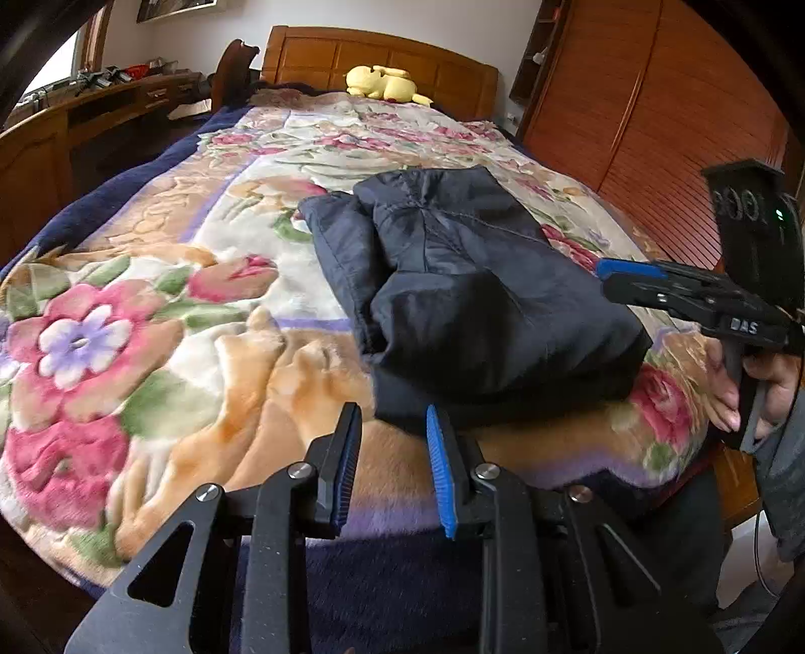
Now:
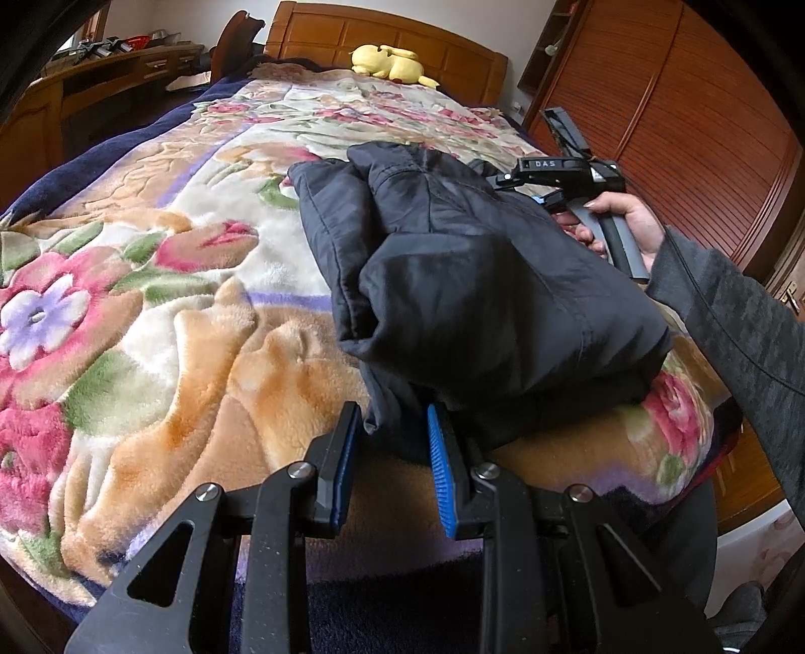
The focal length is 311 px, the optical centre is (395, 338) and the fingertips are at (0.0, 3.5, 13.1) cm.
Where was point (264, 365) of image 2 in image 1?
[296, 375]
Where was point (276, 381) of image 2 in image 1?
[307, 386]
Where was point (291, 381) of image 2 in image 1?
[318, 386]
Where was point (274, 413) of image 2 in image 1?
[307, 410]
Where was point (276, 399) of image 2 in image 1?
[308, 400]
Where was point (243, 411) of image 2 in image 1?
[282, 411]
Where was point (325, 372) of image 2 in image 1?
[344, 377]
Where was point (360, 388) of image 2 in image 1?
[372, 389]
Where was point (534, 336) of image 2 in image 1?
[506, 347]
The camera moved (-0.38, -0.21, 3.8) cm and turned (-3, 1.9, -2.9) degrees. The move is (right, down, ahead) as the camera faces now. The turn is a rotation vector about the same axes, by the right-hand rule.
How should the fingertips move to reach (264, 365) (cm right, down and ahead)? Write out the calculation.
Same point in image 1: (296, 375)
Lens distortion: too large to triangulate
Estimated depth ~ 12.8 cm
Right of the camera ~ -5.8 cm
Down from the camera ~ 1.2 cm
From the fingertips = (right, down, depth) - fingertips = (-5.8, 1.2, 12.8) - (0.0, 3.5, 13.1) = (-5.8, -2.3, -0.3) cm
Between the fingers? no
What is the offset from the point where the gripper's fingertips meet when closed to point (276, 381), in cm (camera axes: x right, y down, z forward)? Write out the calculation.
Same point in image 1: (307, 386)
Lens distortion: too large to triangulate
Estimated depth ~ 12.3 cm
Right of the camera ~ -5.0 cm
Down from the camera ~ 1.8 cm
From the fingertips = (right, down, depth) - fingertips = (-5.0, 1.8, 12.3) - (0.0, 3.5, 13.1) = (-5.0, -1.7, -0.8) cm
Between the fingers? maybe
